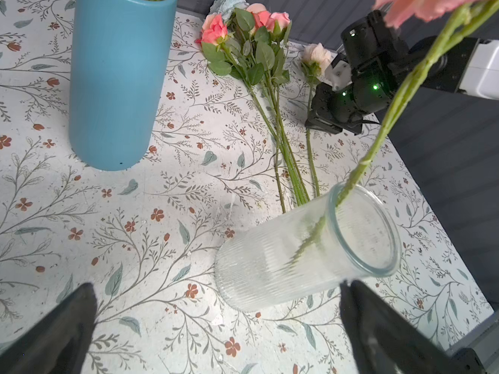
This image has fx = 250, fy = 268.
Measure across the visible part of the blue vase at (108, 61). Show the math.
Physical size: about 8.1 cm
Edges: (71, 57), (165, 69)
Apparent size = sqrt((165 - 71)^2 + (69 - 57)^2) = 95 px
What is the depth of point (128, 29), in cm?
18.9
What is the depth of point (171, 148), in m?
0.388
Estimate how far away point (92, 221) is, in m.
0.296
